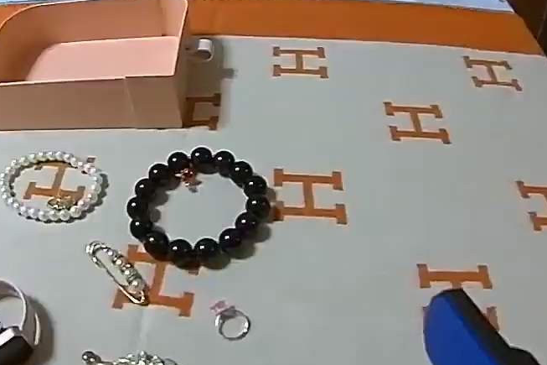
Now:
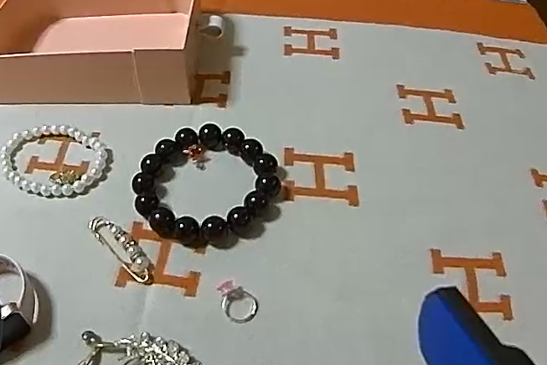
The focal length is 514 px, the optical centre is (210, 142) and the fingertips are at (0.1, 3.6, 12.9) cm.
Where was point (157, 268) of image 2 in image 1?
[152, 290]
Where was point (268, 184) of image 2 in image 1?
[258, 205]
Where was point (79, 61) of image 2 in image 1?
[72, 88]
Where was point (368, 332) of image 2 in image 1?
[357, 346]
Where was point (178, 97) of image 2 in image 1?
[169, 121]
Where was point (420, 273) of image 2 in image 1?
[408, 287]
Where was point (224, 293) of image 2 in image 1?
[217, 312]
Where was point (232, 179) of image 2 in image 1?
[223, 201]
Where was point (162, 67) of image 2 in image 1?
[154, 92]
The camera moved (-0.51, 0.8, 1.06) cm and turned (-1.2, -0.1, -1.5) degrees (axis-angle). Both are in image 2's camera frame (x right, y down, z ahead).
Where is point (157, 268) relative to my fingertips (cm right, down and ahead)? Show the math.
Same point in image 1: (152, 290)
Lens distortion: small
Without the rotation = (152, 290) rotated by (1.2, 0.1, 1.5) degrees = (150, 277)
Shift in y = 277 − 268 = 9 px, too small to triangulate
Depth ≈ 27.4 cm
Right of the camera ≈ -2.9 cm
Down from the camera ≈ 6.9 cm
From the fingertips = (right, down, depth) − fingertips = (-2.9, 6.9, 27.4) − (0.1, 3.6, 12.9) = (-3.0, 3.3, 14.5) cm
Between the fingers? no
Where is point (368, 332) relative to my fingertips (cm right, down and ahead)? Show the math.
Same point in image 1: (357, 346)
Lens distortion: too large to triangulate
Depth ≈ 23.8 cm
Right of the camera ≈ 8.0 cm
Down from the camera ≈ 9.6 cm
From the fingertips = (right, down, depth) − fingertips = (8.0, 9.6, 23.8) − (0.1, 3.6, 12.9) = (7.9, 6.0, 10.9) cm
Between the fingers? no
